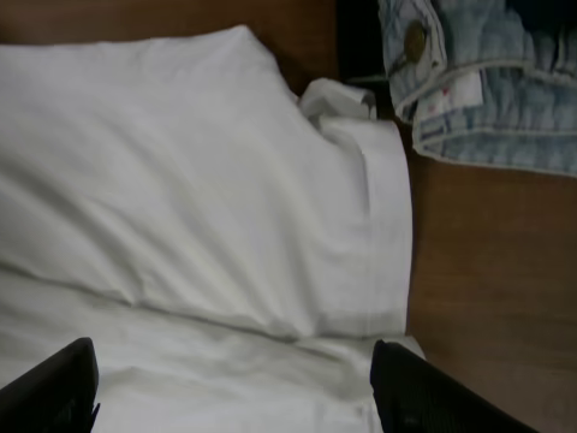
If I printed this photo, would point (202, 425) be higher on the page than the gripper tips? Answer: No
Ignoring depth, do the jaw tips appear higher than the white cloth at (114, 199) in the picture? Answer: No
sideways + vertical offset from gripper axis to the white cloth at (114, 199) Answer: Left 10 centimetres, then down 4 centimetres
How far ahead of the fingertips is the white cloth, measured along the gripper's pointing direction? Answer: ~19 centimetres
